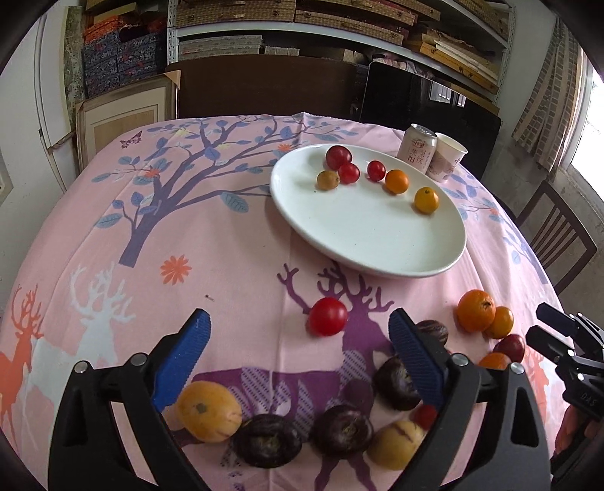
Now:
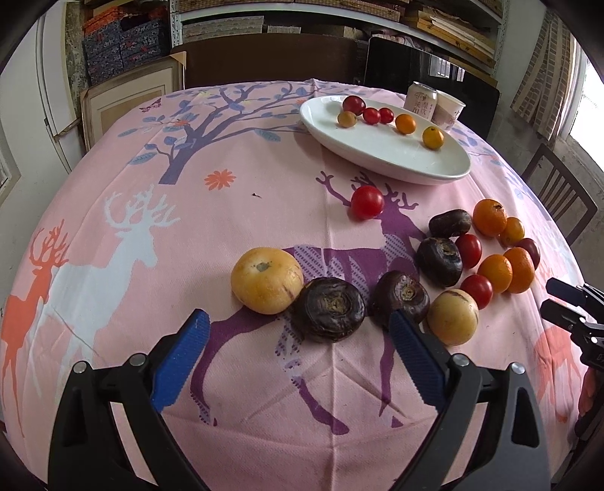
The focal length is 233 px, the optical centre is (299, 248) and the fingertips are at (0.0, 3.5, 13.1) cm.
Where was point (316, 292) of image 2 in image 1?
[252, 431]
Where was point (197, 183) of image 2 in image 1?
[153, 270]
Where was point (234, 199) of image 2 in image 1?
[187, 301]
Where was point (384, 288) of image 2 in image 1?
[326, 422]
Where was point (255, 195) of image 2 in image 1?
[207, 297]
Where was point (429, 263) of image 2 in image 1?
[386, 389]
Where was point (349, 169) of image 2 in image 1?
[319, 258]
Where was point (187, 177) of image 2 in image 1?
[145, 259]
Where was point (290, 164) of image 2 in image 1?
[251, 250]
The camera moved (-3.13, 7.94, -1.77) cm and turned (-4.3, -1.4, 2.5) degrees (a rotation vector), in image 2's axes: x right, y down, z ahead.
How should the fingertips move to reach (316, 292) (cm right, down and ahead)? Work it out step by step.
In image 1: (252, 431)
Lens distortion: too large to triangulate
Estimated depth ≈ 13.2 cm
Right of the camera = (x − centre x) × depth ÷ focal length = (316 − 299) × 13.2 ÷ 233 = 1.0 cm
Down from the camera = (y − centre y) × depth ÷ focal length = (292 − 248) × 13.2 ÷ 233 = 2.5 cm
Offset = (right, down, depth) − fingertips = (1.0, 2.5, 13.2) − (0.0, 3.5, 13.1) = (1.0, -1.0, 0.1) cm
Between the fingers? yes
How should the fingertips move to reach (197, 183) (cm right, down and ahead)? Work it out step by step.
In image 1: (153, 270)
Lens distortion: too large to triangulate
Estimated depth ≈ 21.6 cm
Right of the camera ≈ -10.5 cm
Down from the camera ≈ -6.7 cm
Offset = (right, down, depth) − fingertips = (-10.5, -6.7, 21.6) − (0.0, 3.5, 13.1) = (-10.5, -10.2, 8.5) cm
Between the fingers? no
